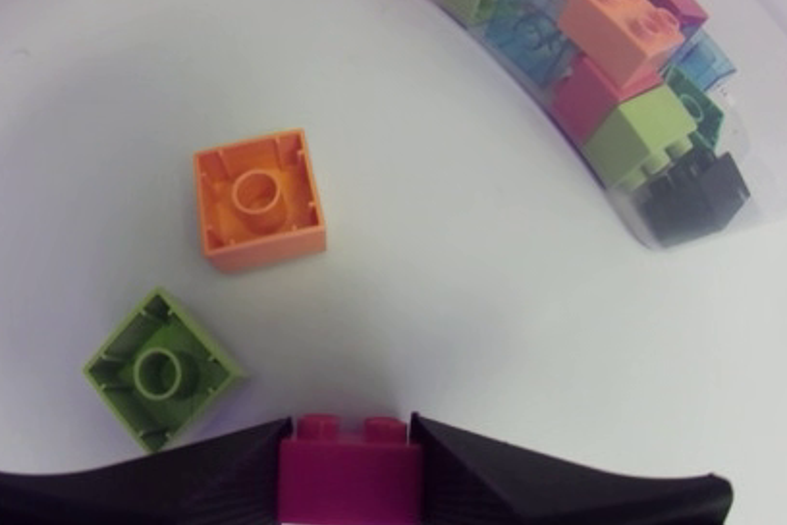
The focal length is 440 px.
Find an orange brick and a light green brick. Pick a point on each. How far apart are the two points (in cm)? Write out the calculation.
Orange brick: at (261, 213), depth ≈ 11.0 cm
Light green brick: at (641, 136), depth ≈ 10.7 cm
Offset in the image plane ≈ 11.7 cm
Depth offset = 11.0 − 10.7 = 0.3 cm
Straight-line distance = √(offset in the image plane² + depth offset²) = √(11.7² + 0.3²) = 11.7 cm
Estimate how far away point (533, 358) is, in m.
0.128
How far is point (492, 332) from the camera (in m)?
0.129
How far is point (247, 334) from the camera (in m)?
0.126
